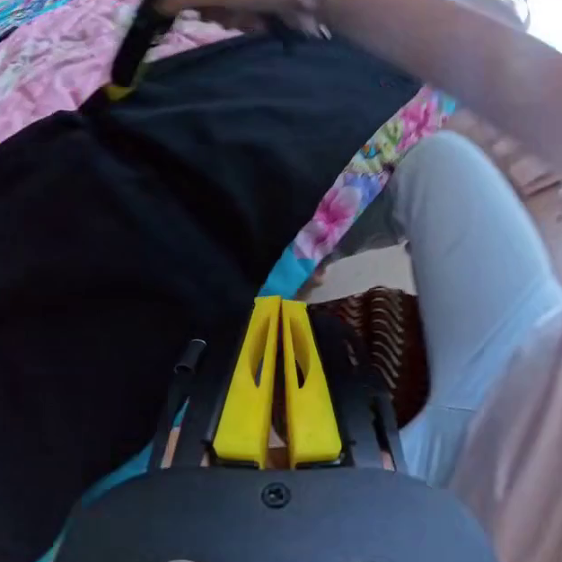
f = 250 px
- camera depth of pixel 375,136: 35.6 centimetres.
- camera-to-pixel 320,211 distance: 31.1 centimetres.
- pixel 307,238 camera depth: 30.8 centimetres.
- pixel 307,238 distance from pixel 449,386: 24.7 centimetres.
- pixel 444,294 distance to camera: 28.1 centimetres.
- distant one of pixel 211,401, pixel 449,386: Pixel 449,386.
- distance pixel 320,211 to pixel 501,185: 27.3 centimetres.
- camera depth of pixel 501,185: 26.6 centimetres.
